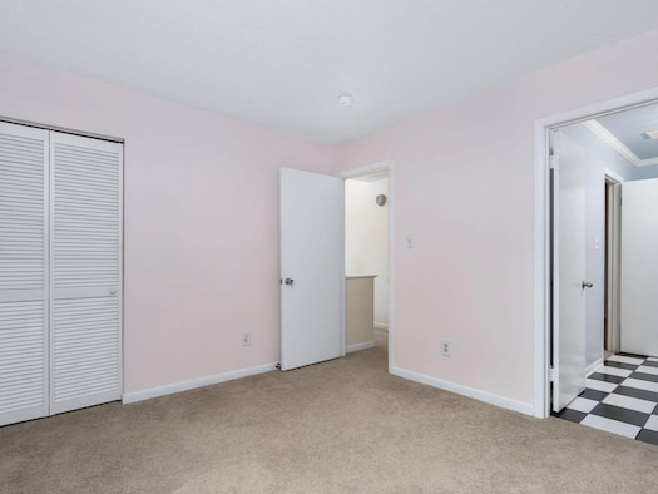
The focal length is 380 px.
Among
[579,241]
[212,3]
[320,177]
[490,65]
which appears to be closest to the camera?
[212,3]

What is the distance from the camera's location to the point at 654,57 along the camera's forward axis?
6.65 ft

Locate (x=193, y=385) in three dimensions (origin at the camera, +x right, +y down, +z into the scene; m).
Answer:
(-1.15, 1.18, 3.28)

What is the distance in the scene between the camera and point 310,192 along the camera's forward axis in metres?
3.99

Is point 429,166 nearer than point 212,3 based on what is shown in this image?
No

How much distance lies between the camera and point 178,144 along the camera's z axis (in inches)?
128

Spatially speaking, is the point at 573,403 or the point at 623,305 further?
the point at 623,305

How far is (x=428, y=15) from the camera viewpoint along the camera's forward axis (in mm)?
1975

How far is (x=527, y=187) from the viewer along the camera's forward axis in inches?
102

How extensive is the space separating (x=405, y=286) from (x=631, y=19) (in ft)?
7.87

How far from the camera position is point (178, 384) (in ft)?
10.5

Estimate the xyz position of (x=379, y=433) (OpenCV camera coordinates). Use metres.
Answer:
(0.32, 1.17, 2.35)

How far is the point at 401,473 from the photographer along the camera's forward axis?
1905 mm

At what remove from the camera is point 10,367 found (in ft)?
8.50

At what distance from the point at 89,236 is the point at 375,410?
96.9 inches

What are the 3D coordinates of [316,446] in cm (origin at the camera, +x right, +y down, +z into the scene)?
(-7, 117, 221)

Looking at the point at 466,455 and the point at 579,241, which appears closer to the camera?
the point at 466,455

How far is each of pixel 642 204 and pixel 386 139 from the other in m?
3.03

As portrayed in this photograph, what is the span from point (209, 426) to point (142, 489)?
685mm

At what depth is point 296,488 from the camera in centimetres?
182

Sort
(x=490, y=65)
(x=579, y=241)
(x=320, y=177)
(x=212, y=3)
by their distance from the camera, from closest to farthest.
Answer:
1. (x=212, y=3)
2. (x=490, y=65)
3. (x=579, y=241)
4. (x=320, y=177)

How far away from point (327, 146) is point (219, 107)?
139 cm

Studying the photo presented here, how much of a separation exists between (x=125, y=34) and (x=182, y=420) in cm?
245
